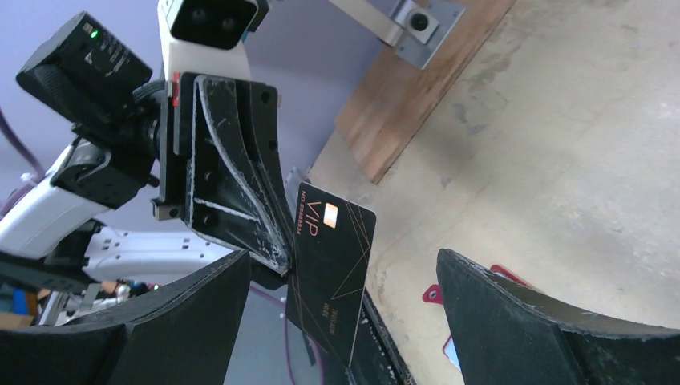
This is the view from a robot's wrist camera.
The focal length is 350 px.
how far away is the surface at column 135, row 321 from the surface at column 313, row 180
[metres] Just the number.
0.650
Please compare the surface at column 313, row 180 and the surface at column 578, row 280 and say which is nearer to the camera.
surface at column 578, row 280
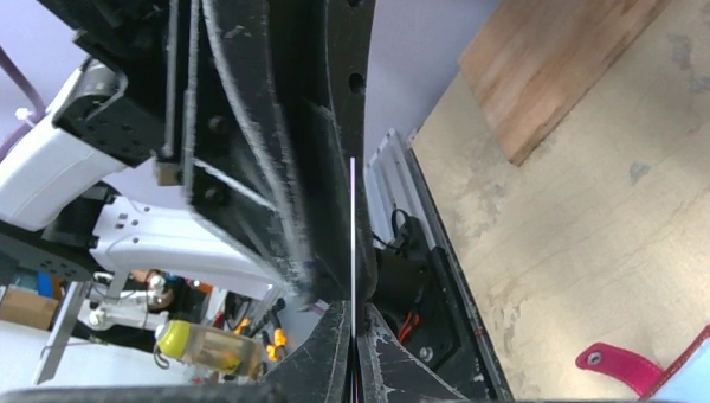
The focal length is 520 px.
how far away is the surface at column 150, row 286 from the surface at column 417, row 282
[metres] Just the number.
1.132
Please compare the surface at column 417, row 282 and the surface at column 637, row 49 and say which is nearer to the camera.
surface at column 637, row 49
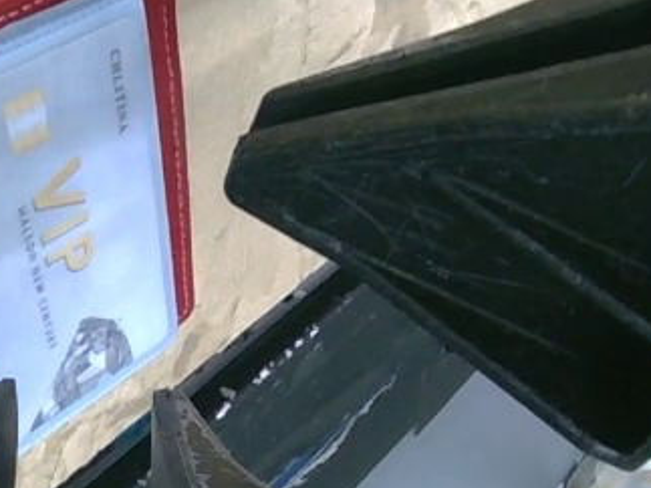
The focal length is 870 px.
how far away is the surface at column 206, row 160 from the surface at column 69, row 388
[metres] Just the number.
0.067
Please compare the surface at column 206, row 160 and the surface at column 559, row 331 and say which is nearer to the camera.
surface at column 559, row 331
